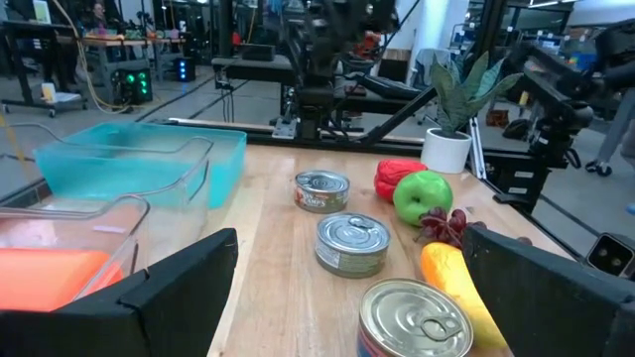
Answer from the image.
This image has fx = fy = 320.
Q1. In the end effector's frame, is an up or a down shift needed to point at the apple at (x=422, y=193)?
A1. down

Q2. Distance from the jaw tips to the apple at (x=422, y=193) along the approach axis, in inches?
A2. approx. 12.3 in

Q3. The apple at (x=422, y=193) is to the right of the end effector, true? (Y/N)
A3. Y

